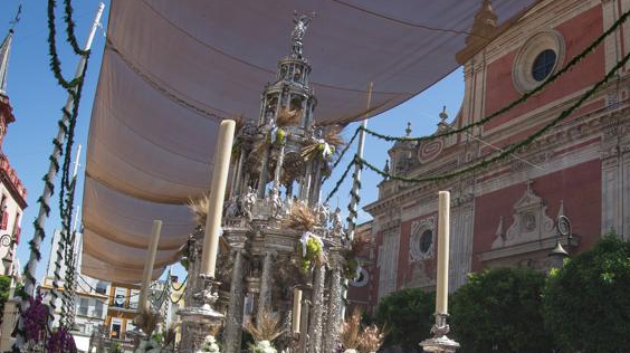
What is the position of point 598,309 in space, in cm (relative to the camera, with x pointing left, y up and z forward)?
(-927, -437, 2195)

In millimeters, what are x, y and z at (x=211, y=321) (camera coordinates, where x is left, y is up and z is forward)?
(848, -1240, 6266)

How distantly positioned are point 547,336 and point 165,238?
14.3m

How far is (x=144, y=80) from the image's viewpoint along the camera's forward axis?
397 inches

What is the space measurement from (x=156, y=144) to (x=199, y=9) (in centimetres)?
501

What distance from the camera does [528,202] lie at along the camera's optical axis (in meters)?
31.4

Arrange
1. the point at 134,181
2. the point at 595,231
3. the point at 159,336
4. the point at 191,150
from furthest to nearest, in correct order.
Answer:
1. the point at 595,231
2. the point at 134,181
3. the point at 191,150
4. the point at 159,336

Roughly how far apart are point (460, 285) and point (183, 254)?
2476 cm

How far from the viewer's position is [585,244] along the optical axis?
92.1 ft

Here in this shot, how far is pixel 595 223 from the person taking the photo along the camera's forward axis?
28.1 m

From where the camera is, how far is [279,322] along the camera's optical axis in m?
8.43

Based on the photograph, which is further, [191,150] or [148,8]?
[191,150]

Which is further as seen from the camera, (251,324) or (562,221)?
(562,221)

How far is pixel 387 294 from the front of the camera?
130ft

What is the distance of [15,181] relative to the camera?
57.3 m

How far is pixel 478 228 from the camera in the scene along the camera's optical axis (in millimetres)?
34239

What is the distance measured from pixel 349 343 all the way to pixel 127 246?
18.4 m

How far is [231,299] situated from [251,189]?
1.55 metres

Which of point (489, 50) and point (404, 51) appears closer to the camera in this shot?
point (404, 51)

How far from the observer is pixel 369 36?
324 inches

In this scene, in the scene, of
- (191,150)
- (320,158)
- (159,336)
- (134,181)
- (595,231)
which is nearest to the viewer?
(159,336)

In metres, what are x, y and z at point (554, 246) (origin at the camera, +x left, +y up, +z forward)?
(-10.16, -2.94, 28.90)

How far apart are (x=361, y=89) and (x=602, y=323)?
1605 cm
